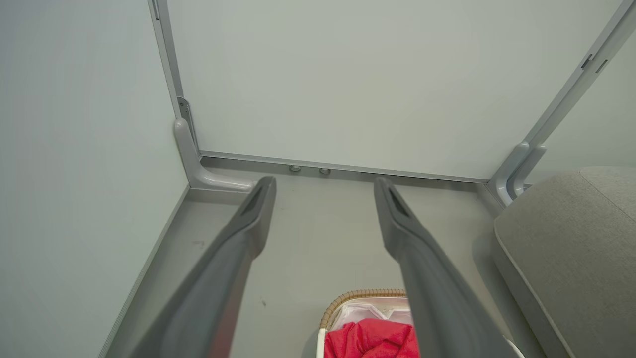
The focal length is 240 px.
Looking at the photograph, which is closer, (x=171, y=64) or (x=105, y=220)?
(x=105, y=220)

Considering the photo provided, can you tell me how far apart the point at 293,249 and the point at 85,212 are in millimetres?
401

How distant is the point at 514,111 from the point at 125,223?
89.3 cm

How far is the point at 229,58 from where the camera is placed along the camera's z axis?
52.4 centimetres

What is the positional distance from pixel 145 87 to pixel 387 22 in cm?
46.2

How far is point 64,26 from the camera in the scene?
22.6cm

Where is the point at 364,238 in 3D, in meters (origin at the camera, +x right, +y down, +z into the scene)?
(0.122, 0.180, 0.638)

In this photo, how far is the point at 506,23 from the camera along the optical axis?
1.630ft

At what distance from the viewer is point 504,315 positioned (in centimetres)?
53.4

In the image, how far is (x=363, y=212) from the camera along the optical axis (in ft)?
2.32

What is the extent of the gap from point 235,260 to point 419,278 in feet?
0.17

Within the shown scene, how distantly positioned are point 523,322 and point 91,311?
0.81 metres

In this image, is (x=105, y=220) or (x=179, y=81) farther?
(x=179, y=81)

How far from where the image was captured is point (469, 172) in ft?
2.53

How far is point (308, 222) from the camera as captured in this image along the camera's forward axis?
25.72 inches

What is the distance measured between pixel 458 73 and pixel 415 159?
25.7cm

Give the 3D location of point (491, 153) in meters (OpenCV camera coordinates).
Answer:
(0.522, -0.049, 0.726)

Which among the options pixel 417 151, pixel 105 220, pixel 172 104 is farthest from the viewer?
pixel 417 151

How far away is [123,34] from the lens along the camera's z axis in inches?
12.27

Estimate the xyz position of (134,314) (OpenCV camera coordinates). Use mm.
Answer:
(-341, 269, 432)

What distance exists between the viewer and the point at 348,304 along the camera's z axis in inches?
14.83

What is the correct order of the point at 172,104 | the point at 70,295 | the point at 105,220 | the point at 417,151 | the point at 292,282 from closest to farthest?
1. the point at 70,295
2. the point at 105,220
3. the point at 172,104
4. the point at 292,282
5. the point at 417,151

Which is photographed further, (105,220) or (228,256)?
(105,220)
